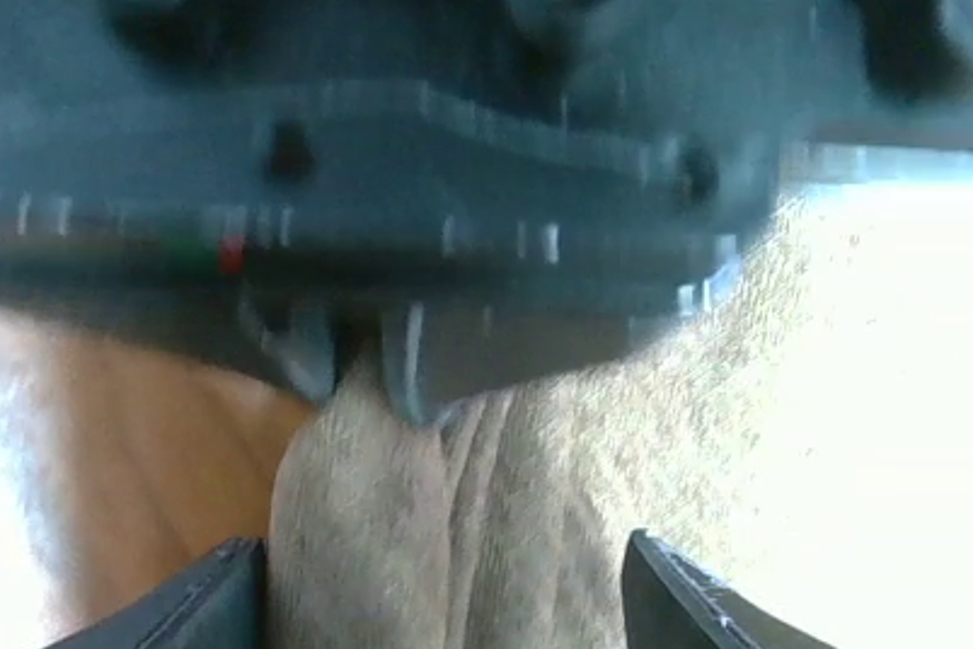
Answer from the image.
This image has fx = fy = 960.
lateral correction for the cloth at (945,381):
right
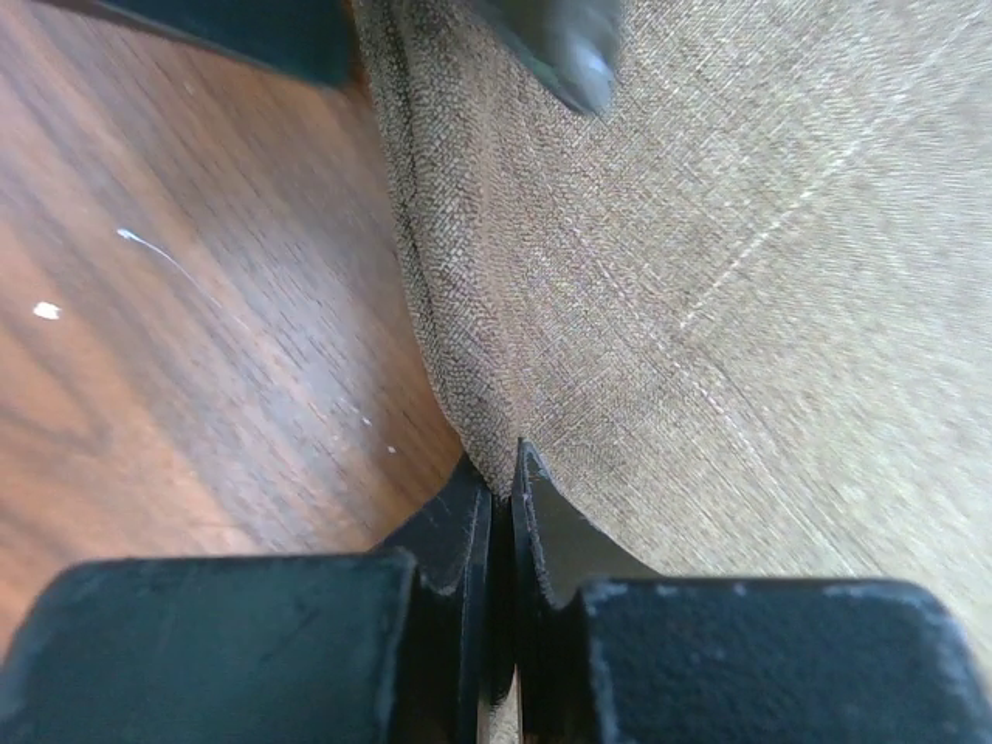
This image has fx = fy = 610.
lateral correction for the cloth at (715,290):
right
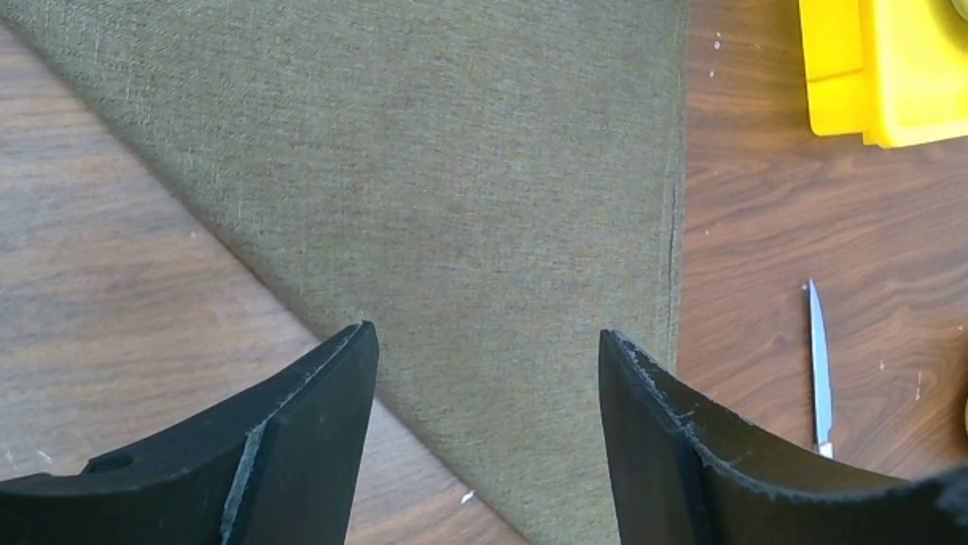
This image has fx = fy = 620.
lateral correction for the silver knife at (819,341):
right
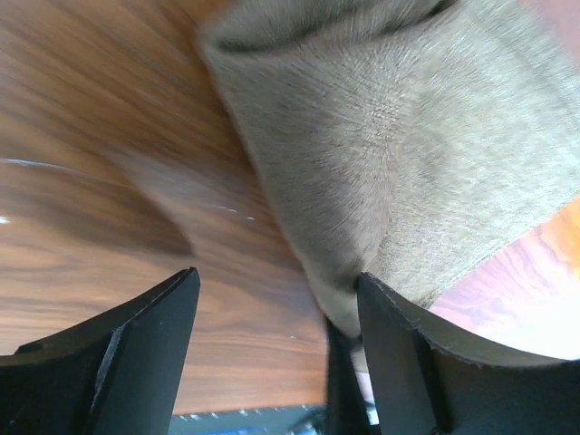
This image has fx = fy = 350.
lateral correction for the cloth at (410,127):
right
